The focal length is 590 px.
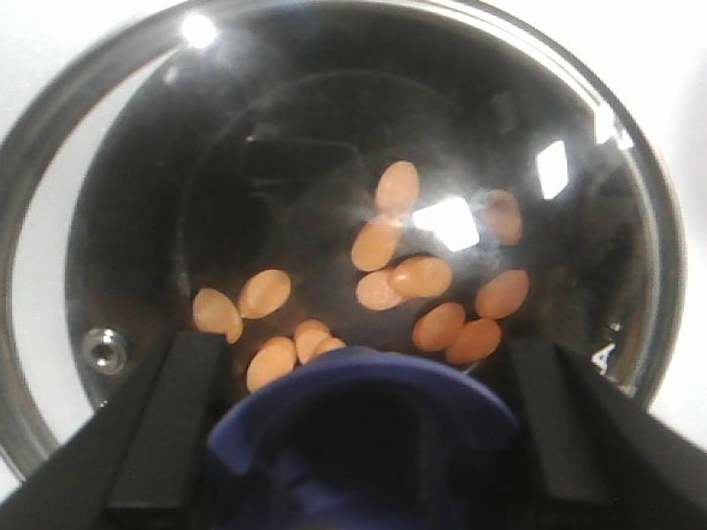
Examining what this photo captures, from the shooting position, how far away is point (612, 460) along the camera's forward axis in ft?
0.266

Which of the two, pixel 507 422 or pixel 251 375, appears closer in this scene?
pixel 507 422

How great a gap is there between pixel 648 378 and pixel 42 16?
10.14 inches

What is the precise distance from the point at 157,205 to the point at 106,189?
19 mm

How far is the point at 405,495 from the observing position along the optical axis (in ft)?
0.307

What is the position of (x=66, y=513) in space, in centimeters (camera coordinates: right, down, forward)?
(-3.3, 2.8, 7.0)

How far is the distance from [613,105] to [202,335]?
5.69 inches

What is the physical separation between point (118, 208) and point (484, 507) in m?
0.186

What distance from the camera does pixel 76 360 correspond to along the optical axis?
22.5 centimetres

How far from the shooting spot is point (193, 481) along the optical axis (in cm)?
8.0

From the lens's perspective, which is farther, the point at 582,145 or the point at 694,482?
the point at 582,145

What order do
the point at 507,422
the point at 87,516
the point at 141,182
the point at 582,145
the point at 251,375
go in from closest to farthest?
the point at 87,516
the point at 507,422
the point at 582,145
the point at 141,182
the point at 251,375

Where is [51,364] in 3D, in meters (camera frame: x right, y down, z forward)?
(-0.130, 0.043, 0.259)

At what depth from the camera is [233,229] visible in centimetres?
24.6

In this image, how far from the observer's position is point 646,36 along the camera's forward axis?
25.0 cm

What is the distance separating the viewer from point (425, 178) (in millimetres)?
246

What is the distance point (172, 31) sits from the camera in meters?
0.205

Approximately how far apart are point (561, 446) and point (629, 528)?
1.3cm

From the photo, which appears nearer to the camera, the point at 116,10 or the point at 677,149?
the point at 116,10

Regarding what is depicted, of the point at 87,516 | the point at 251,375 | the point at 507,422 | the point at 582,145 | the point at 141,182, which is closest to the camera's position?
the point at 87,516

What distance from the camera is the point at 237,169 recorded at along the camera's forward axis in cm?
24.2

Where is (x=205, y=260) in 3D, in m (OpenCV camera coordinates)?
(-0.062, -0.002, 0.248)

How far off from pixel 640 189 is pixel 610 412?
12.4 cm
